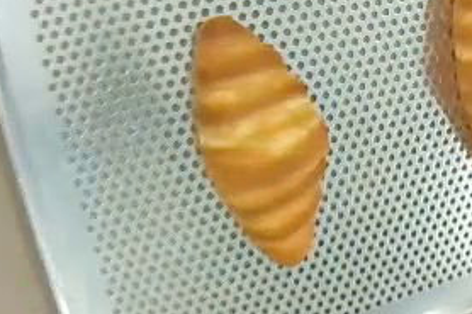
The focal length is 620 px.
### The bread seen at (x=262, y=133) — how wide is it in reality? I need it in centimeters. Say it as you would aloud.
Seven centimetres

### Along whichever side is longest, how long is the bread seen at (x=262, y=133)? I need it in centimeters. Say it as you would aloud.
Fourteen centimetres

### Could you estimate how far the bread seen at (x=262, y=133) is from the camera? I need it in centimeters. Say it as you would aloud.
Thirty-two centimetres

